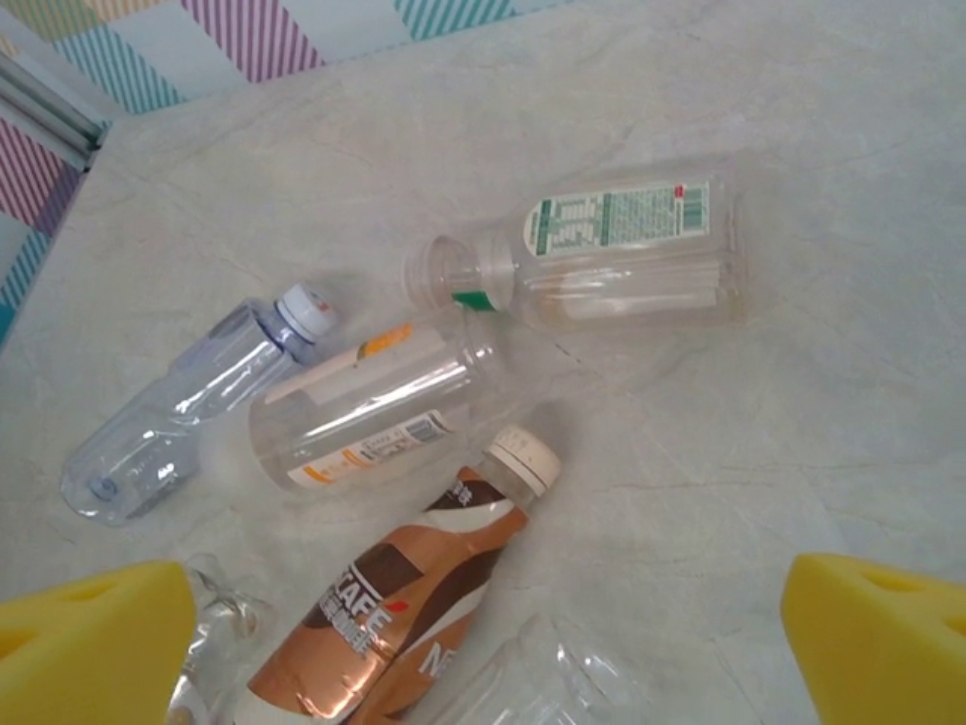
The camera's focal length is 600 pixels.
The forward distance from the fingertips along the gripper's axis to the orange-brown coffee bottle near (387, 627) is 89 mm.
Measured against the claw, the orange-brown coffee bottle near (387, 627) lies left.
